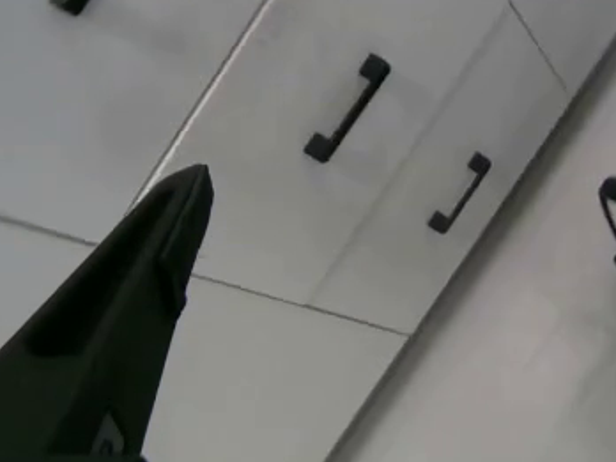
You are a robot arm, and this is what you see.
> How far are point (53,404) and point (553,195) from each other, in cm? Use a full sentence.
In the real scene, point (53,404) and point (553,195) are separated by 78.1 centimeters, point to point.
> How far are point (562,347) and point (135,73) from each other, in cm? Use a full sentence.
In the real scene, point (562,347) and point (135,73) are separated by 59.4 centimeters, point to point.
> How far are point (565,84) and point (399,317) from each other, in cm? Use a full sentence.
In the real scene, point (565,84) and point (399,317) are separated by 33.5 centimeters, point to point.
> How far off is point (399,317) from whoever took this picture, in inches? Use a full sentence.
From the lens, point (399,317) is about 26.0 inches away.
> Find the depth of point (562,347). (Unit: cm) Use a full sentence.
Point (562,347) has a depth from the camera of 70.5 centimeters.
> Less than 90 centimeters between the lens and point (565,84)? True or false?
true
